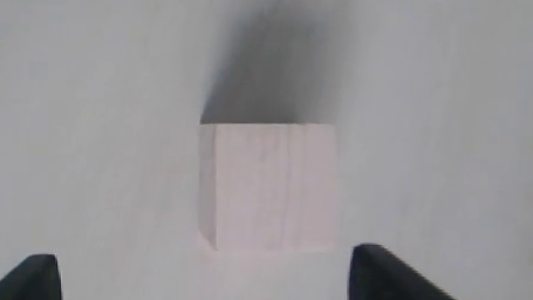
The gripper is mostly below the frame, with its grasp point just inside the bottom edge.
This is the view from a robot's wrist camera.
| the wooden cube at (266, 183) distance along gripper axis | 6.1 cm. |
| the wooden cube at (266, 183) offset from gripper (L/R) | 2.1 cm to the right. |
